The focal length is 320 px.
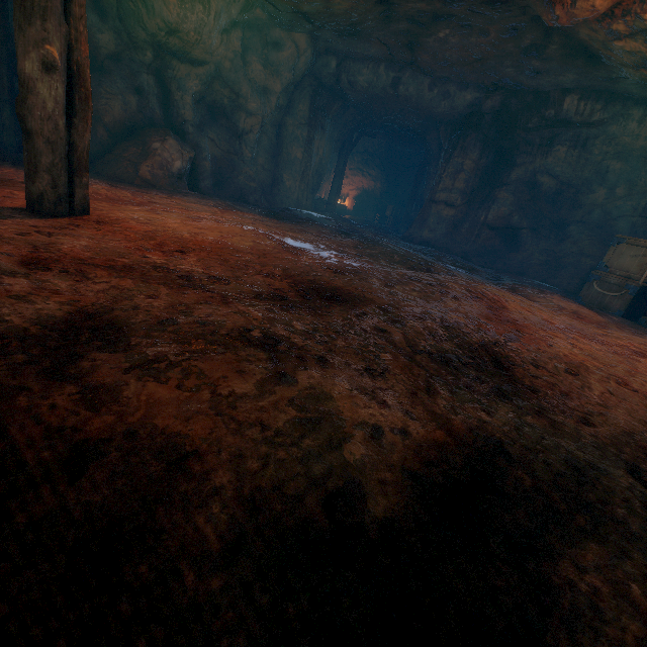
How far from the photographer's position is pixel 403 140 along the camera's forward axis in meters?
16.7

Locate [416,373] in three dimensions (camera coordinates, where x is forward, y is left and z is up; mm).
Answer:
(2029, -580, -314)

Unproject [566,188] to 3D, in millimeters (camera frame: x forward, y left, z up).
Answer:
(11000, -8267, 4589)

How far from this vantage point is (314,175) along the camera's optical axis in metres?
14.9

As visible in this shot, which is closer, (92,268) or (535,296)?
(92,268)

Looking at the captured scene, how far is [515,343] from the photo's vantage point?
3.11m

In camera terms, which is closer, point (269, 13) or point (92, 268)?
point (92, 268)

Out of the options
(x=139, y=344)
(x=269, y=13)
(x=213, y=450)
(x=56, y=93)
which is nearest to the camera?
(x=213, y=450)

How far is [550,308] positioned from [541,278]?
5294 millimetres

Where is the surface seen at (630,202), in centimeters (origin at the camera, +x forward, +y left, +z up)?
(1009, -957, 377)

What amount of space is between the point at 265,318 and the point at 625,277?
8.84 metres

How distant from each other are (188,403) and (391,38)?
38.1 feet

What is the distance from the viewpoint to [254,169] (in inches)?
484

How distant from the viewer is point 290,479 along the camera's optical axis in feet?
3.49

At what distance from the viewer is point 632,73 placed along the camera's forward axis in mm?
6789

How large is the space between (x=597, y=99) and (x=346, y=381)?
1194 centimetres

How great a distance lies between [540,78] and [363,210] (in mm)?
13136

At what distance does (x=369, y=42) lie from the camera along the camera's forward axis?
9531 millimetres

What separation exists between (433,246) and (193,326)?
11.6 m

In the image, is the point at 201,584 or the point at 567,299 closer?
the point at 201,584

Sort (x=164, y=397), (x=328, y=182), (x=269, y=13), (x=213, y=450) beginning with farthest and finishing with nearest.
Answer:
(x=328, y=182) → (x=269, y=13) → (x=164, y=397) → (x=213, y=450)

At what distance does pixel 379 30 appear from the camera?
28.4 ft

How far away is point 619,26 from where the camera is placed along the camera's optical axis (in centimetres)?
586
